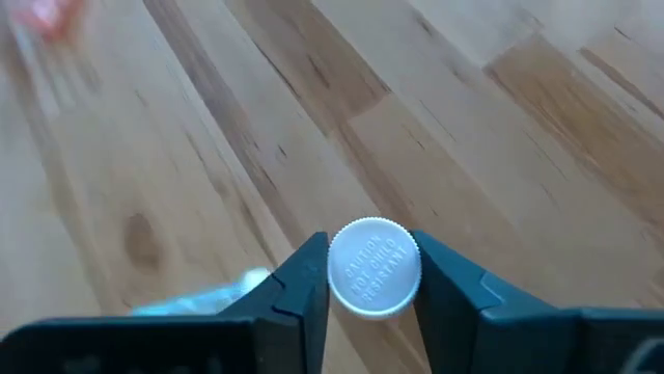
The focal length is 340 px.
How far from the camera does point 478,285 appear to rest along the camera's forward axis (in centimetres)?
7.0

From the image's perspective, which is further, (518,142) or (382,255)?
(518,142)

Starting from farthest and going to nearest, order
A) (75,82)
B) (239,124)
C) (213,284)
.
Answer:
(75,82)
(239,124)
(213,284)

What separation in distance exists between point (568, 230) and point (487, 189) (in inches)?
1.50

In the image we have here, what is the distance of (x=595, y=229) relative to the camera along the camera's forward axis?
14.7cm

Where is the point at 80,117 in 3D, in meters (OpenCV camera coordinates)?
(-0.159, -0.043, 0.204)

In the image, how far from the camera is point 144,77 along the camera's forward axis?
208 millimetres

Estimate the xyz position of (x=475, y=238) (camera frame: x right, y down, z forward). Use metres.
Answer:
(0.062, 0.023, 0.152)

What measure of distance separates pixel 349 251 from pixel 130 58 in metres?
0.211

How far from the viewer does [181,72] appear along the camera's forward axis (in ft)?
0.675

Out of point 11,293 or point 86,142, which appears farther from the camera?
point 86,142

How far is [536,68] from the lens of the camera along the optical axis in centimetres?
17.6

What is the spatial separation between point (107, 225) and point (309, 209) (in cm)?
11.0

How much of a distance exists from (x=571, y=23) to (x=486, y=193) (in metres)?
0.112

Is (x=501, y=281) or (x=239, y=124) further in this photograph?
(x=239, y=124)

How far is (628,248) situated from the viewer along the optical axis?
0.467ft

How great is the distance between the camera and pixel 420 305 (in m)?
0.089

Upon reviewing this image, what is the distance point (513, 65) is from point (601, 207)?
0.083 metres

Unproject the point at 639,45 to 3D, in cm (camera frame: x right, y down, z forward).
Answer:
(15.6, -7.4, 17.3)

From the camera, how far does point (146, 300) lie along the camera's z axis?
16.2 centimetres

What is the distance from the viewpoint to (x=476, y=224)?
0.505 feet

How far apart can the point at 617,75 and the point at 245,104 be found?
197 mm

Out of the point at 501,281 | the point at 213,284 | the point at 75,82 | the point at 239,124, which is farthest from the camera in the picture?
the point at 75,82

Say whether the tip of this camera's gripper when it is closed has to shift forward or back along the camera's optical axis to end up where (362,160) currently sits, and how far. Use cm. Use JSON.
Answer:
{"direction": "forward", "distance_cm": 6.2}

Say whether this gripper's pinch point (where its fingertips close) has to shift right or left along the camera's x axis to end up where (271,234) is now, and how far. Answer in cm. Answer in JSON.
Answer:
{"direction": "left", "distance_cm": 4.4}

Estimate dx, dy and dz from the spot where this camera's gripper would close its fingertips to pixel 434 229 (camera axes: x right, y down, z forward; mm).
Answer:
(34, 1, 47)

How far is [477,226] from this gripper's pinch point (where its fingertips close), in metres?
0.069
